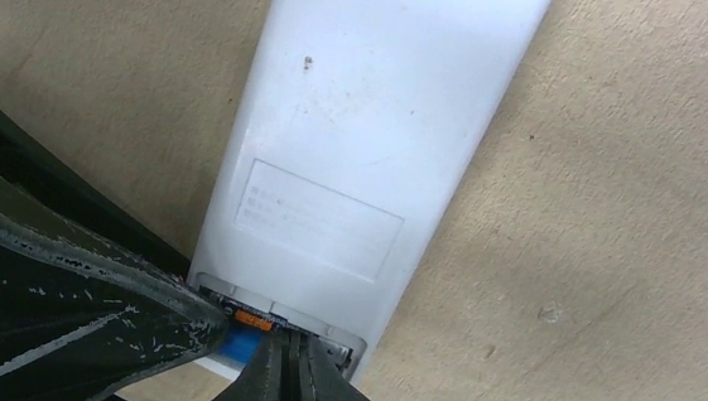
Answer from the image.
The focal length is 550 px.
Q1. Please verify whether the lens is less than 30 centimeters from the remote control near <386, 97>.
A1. yes

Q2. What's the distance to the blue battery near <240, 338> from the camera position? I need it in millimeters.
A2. roughly 145 millimeters

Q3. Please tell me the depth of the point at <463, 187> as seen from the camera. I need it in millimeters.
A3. roughly 145 millimeters

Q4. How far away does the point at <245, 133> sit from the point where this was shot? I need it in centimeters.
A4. roughly 12.8 centimeters

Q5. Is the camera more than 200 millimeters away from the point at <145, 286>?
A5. no

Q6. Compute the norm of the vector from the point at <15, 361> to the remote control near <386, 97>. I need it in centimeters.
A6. roughly 9.2 centimeters

